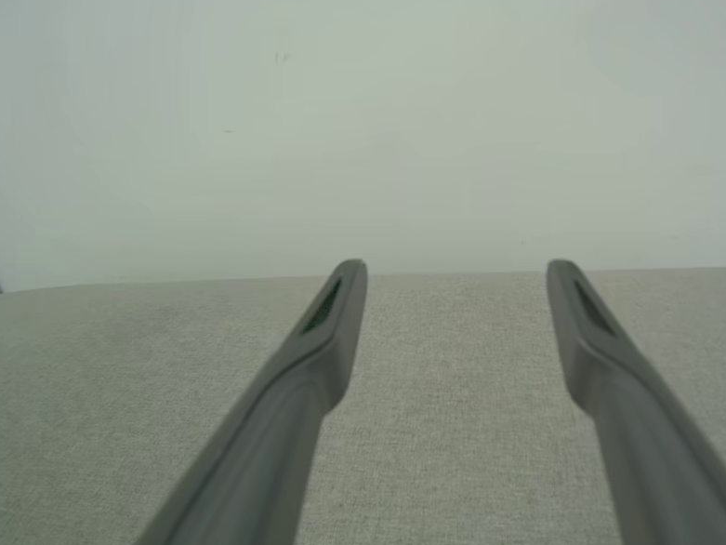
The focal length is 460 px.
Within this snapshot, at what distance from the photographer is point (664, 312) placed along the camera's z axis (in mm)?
359

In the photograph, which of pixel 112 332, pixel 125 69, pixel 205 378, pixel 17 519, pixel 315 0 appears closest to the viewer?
pixel 17 519

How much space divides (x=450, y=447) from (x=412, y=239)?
0.43 m

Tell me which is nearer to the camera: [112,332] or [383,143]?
[112,332]

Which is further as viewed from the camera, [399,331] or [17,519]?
[399,331]

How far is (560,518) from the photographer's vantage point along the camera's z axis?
0.22m

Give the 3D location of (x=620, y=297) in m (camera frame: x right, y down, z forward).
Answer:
(0.241, 0.024, 0.393)

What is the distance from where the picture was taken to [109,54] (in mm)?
688

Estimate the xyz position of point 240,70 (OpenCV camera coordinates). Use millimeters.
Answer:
(-164, -276, 643)

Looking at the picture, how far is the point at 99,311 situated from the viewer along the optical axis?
21.91 inches

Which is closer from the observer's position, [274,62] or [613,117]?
[613,117]

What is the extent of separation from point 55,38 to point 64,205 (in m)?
0.26

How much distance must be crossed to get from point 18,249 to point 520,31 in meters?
0.91

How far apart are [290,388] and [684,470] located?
0.200 ft

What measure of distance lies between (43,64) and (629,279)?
85.3 centimetres

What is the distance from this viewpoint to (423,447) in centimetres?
28.0

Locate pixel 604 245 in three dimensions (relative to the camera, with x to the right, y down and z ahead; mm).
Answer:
(340, -36, 593)

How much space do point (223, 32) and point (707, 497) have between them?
710 mm

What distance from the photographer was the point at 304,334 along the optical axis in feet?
0.30

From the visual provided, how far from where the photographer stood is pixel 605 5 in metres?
0.47

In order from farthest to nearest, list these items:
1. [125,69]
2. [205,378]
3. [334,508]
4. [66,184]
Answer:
1. [66,184]
2. [125,69]
3. [205,378]
4. [334,508]

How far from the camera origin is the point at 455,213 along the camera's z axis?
63.7 centimetres

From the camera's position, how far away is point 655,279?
0.41 metres
